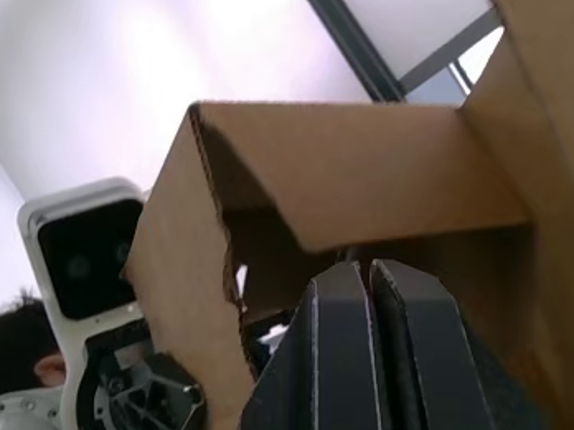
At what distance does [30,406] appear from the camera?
276 millimetres

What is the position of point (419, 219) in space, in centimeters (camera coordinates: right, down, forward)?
(2.4, 0.1, 11.7)

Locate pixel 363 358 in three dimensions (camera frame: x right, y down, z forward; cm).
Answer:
(0.8, 1.6, 6.9)

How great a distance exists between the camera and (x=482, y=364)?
69 mm

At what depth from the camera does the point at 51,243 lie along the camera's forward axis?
0.231 meters

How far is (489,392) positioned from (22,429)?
0.256 m

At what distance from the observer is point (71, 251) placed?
0.234 metres

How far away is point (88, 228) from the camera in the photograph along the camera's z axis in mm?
235

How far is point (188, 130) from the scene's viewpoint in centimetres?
11.5

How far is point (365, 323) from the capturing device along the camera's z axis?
0.245 feet

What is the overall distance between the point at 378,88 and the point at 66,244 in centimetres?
69.5

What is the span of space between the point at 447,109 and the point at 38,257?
157 millimetres

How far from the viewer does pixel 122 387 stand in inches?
8.03

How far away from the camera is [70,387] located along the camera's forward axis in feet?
0.758

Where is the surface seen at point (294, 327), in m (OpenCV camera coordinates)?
(0.001, 0.014, 0.079)
